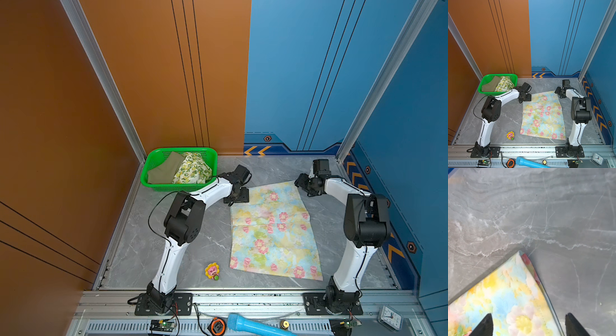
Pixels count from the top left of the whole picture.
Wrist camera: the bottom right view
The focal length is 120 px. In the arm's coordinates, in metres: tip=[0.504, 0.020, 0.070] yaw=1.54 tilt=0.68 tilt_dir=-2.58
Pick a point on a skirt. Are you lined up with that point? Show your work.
Skirt: pixel (510, 295)
Where the gripper would land, going straight down: (544, 301)
Gap right in the picture ≈ -0.045 m
Gap up in the picture ≈ 0.003 m
Picture right, in the arm's axes = (cos(yaw), sin(yaw)) = (cos(1.54), sin(1.54)) = (0.031, 1.000)
Picture up, in the arm's axes = (-sin(yaw), cos(yaw)) = (-1.000, 0.031)
Move = gap right · picture right + gap up · picture up = -0.045 · (0.031, 1.000) + 0.003 · (-1.000, 0.031) = (-0.004, -0.045) m
Target = tip + move = (0.504, 0.020) + (-0.004, -0.045) = (0.500, -0.025) m
Distance to move = √((-0.004)² + (-0.045)²) = 0.045 m
Lined up (within 0.02 m)? 0.045 ≥ 0.02, so no
